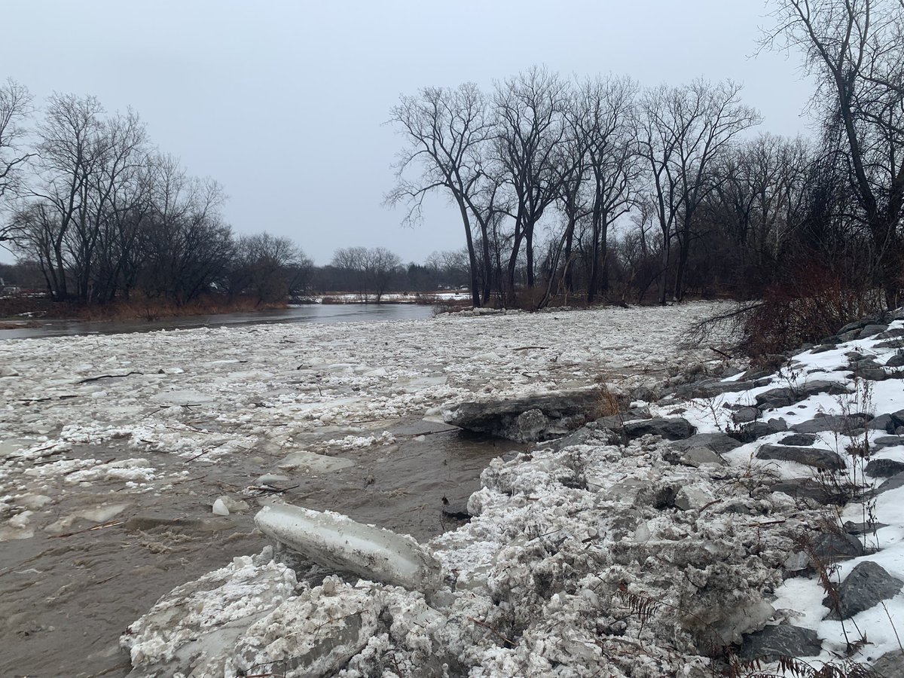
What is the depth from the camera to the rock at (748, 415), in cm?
396.9
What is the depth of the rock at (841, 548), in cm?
211.6
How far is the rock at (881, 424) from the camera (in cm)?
321.7
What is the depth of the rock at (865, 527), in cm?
221.9
